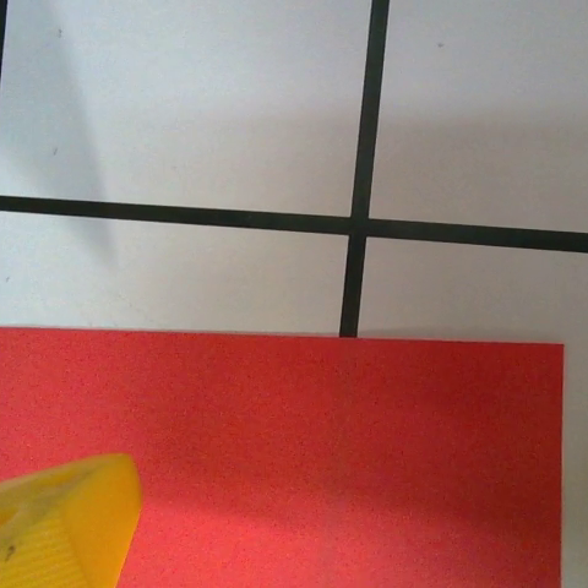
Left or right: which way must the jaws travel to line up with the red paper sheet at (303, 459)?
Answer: left
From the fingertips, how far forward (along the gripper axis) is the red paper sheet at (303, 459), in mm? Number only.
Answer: 11
